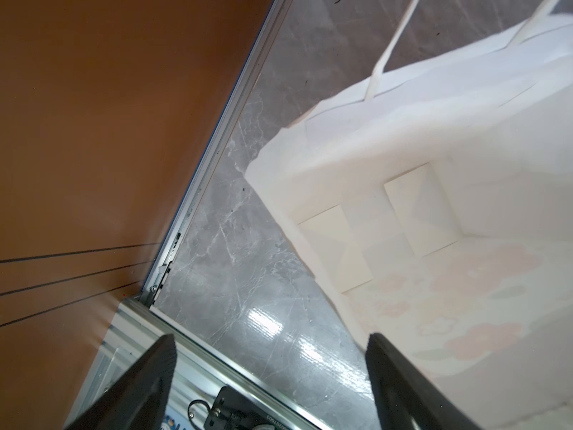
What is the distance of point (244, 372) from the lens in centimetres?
37.7

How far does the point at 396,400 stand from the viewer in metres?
0.08

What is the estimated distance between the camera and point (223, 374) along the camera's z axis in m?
0.38

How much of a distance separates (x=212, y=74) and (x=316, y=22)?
187 millimetres

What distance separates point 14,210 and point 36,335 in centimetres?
17.2

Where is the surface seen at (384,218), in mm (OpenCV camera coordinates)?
(142, 4, 364)

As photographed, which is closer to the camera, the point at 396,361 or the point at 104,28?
the point at 396,361

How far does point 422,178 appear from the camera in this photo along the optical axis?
1.182 feet

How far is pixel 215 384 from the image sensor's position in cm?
38.0

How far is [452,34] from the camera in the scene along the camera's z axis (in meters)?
0.37

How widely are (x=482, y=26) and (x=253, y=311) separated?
520 mm

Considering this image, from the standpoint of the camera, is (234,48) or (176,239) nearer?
(234,48)

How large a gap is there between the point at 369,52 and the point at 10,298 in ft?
1.74

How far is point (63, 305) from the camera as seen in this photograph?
29.0 centimetres

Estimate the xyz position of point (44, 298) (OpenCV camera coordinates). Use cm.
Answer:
(-27.9, 9.0, 26.1)

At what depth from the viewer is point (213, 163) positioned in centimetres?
39.8

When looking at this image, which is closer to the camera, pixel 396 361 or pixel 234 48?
pixel 396 361
